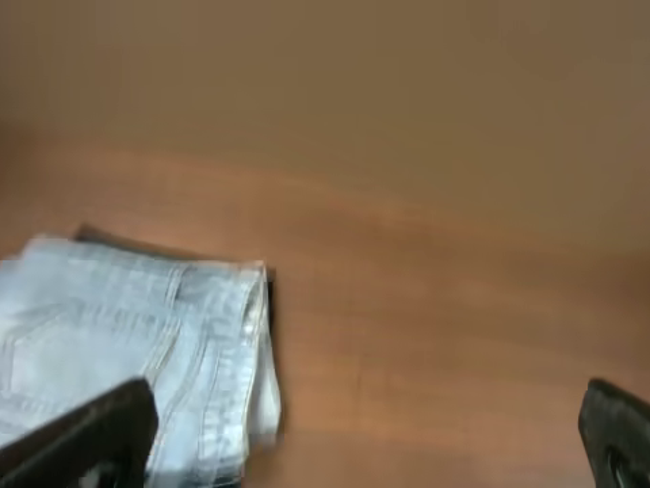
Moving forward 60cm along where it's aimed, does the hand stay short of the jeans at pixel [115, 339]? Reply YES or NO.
NO
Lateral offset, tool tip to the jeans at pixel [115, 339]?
left: 25.2cm
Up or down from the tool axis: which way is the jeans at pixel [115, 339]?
down
